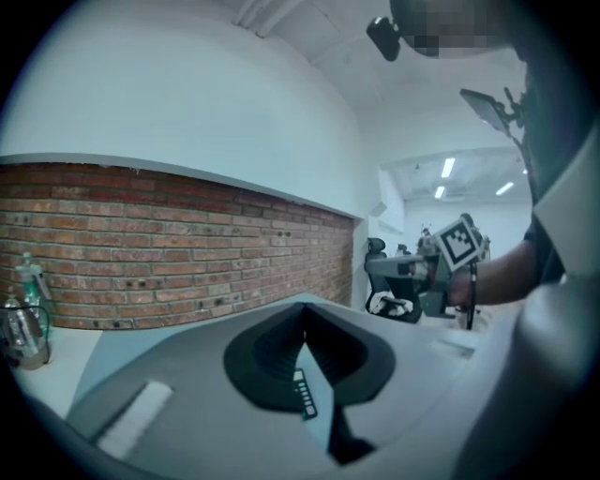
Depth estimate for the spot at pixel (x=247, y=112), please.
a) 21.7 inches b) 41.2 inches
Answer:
a
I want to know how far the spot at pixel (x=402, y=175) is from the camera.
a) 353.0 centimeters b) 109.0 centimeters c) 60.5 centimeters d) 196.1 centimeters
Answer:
a
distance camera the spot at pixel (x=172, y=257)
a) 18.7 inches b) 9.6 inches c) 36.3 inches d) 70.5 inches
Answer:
a
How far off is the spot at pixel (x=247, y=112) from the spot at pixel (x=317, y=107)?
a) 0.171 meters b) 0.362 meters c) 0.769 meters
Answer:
c
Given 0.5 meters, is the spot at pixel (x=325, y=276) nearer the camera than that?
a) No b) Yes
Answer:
a
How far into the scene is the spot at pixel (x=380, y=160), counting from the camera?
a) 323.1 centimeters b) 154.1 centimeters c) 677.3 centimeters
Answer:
b
